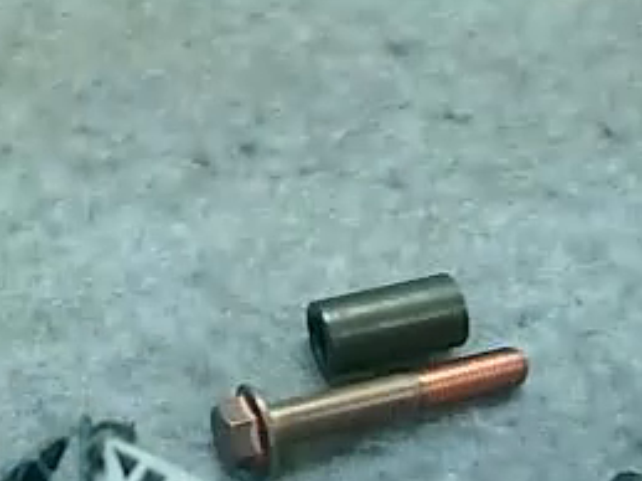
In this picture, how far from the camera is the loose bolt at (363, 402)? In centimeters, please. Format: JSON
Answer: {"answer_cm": 25.4}
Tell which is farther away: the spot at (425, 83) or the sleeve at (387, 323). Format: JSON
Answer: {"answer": "spot at (425, 83)"}
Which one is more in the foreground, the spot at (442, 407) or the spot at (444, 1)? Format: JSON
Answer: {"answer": "spot at (442, 407)"}
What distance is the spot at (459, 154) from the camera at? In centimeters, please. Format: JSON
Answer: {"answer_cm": 31.7}
